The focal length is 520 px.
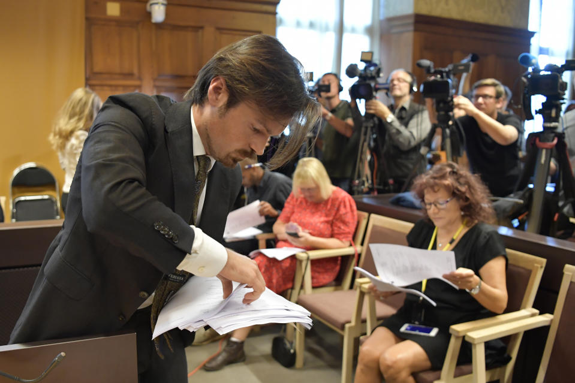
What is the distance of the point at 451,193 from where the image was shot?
6.90 ft

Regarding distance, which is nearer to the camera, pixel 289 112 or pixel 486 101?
pixel 289 112

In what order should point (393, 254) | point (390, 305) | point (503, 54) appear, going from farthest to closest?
point (503, 54)
point (390, 305)
point (393, 254)

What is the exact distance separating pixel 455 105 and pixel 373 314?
1295 mm

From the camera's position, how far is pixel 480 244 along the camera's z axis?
6.56 ft

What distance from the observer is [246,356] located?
9.37 feet

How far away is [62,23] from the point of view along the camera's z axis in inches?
177

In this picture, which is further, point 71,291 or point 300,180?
point 300,180

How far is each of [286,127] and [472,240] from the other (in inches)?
50.4

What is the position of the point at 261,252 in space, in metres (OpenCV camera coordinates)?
(-0.14, 0.34, 2.90)

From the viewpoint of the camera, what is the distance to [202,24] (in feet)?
16.0

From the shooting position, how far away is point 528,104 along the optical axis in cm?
268

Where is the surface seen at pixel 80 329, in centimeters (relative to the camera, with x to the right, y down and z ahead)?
(-40, 26, 99)

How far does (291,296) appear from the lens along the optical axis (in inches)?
115

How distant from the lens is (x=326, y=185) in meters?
3.00

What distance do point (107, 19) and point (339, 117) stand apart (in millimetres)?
2308

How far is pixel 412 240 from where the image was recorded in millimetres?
2297

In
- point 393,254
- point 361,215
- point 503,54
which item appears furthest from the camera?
point 503,54

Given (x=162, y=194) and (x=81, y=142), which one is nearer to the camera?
(x=162, y=194)

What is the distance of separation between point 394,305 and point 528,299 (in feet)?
2.33

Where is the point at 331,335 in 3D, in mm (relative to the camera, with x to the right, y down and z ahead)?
(269, 885, 3188)

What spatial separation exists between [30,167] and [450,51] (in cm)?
485

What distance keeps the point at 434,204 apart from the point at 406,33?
4.51 m
